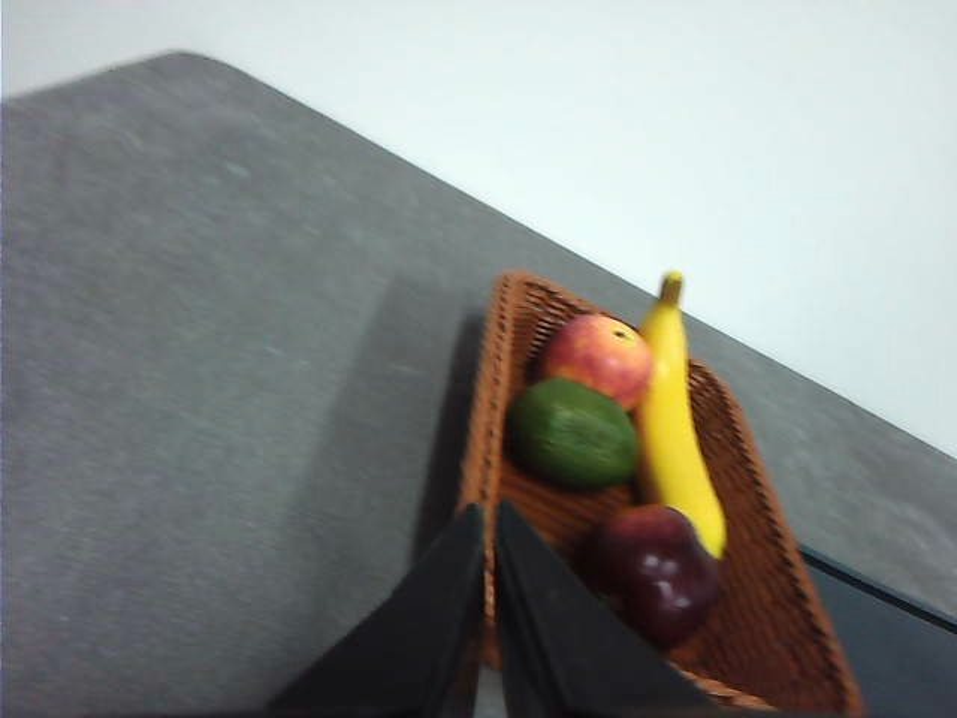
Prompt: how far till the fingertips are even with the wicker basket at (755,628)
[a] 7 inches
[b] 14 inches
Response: [a] 7 inches

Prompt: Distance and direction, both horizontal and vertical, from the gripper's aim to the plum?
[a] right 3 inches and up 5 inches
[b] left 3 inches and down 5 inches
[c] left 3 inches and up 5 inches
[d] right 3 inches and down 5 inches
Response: [d] right 3 inches and down 5 inches

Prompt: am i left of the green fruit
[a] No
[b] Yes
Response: [b] Yes

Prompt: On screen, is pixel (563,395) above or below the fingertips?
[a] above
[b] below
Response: [a] above

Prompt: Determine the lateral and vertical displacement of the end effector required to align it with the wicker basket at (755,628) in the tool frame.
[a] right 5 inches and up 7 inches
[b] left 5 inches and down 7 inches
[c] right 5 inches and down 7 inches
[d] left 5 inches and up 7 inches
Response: [c] right 5 inches and down 7 inches

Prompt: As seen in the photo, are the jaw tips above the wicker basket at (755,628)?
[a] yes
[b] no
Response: [a] yes

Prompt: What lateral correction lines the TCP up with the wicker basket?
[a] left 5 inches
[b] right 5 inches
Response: [b] right 5 inches

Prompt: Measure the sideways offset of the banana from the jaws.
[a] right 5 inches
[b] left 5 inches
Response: [a] right 5 inches

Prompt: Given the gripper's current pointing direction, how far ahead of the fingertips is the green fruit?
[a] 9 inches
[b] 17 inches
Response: [a] 9 inches

